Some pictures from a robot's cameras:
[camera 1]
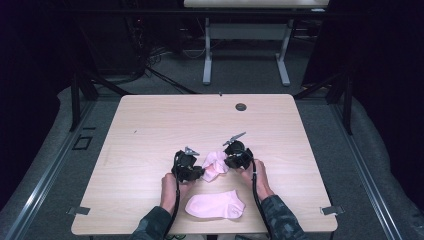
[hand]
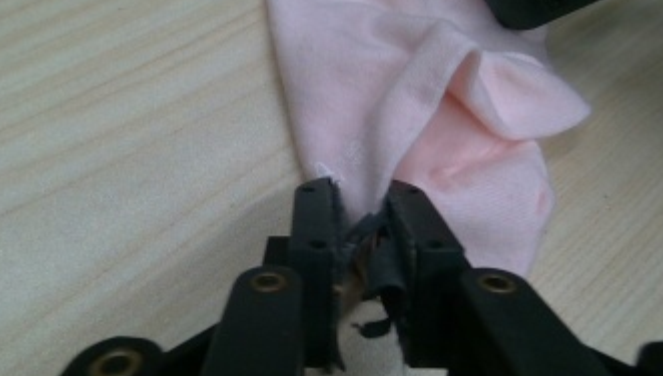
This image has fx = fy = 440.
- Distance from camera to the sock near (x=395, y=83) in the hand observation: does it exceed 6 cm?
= Yes.
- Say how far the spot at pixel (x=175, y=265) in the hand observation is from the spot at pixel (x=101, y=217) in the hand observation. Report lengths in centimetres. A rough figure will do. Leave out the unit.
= 2
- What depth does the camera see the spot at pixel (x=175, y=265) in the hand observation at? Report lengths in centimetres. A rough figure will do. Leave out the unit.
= 10
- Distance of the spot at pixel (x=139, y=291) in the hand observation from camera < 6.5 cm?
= No.
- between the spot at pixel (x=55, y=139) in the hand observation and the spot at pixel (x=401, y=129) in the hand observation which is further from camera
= spot at pixel (x=55, y=139) in the hand observation
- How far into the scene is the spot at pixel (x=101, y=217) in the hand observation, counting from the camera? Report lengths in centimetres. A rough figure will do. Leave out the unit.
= 10
